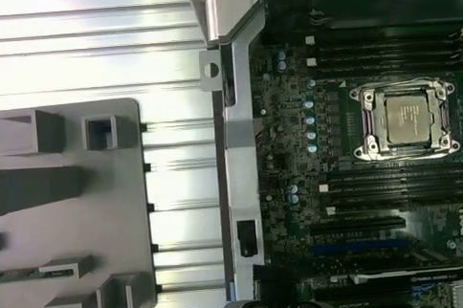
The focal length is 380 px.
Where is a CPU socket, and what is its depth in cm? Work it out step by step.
Location: (407, 121)
Edges: (362, 122), (448, 117)
Apparent span = √((448 - 362)² + (122 - 117)²) = 86 px
Physical span ≈ 8.2 cm
Distance from the camera = focal length · physical span / apparent span = 380 · 8.2 / 86 = 36.2 cm
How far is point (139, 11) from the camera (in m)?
0.378
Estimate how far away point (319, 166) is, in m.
0.358
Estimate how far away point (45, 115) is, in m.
0.342
